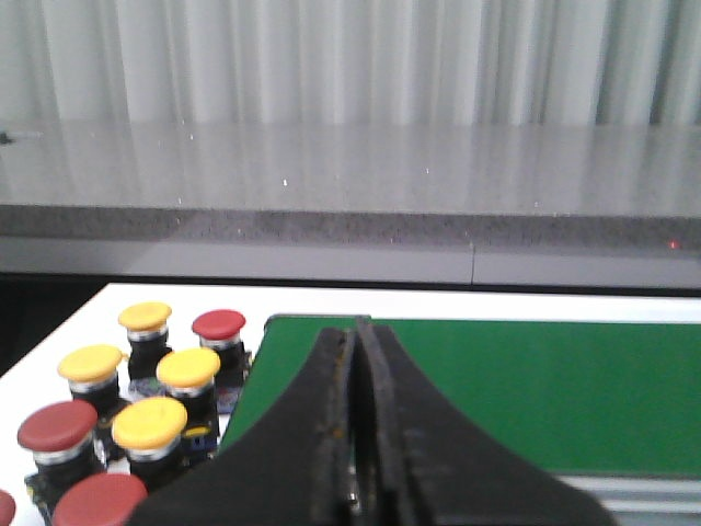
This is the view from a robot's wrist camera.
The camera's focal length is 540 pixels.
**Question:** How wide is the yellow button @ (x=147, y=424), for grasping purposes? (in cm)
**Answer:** roughly 3.8 centimeters

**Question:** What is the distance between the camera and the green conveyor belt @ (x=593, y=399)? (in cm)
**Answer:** roughly 31.4 centimeters

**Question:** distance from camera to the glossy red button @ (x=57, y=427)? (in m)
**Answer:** roughly 0.284 meters

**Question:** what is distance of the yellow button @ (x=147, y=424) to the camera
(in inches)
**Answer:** roughly 11.3 inches

